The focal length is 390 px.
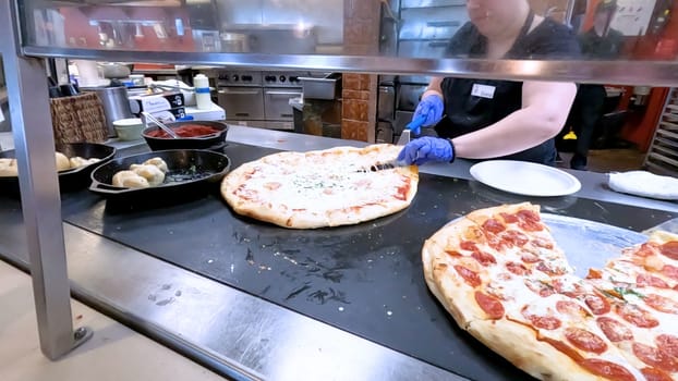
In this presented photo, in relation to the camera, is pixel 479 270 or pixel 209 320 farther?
pixel 479 270

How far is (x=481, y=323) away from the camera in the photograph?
628 millimetres

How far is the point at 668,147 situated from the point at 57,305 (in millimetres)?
5139

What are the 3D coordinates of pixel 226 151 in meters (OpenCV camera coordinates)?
(-0.46, -0.16, 1.59)

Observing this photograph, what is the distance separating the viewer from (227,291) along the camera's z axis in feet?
2.37

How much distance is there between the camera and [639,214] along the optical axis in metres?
1.09

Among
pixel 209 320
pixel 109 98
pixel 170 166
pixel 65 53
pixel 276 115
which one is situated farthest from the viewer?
pixel 276 115

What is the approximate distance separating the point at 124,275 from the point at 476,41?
751mm

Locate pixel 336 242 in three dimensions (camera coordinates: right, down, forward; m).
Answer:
(-0.01, 0.12, 0.92)

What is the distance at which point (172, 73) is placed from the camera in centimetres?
550

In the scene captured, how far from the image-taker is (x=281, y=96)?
4965 millimetres

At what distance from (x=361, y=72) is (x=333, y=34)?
0.06 metres

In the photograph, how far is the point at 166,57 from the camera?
526 mm

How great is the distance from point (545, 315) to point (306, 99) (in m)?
3.33

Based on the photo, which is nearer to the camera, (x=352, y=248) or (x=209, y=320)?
(x=209, y=320)

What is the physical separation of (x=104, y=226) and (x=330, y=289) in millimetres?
605

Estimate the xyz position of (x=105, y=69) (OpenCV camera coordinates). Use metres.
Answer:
(-1.53, -0.79, 2.52)

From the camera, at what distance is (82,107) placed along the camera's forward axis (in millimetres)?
1534

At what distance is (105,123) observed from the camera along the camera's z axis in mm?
1685

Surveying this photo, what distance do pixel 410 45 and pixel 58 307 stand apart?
61 cm

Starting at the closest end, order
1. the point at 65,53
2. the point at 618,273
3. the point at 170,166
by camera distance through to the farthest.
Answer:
the point at 65,53
the point at 618,273
the point at 170,166

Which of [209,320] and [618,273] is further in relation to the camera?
[618,273]

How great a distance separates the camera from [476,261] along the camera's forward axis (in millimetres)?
858
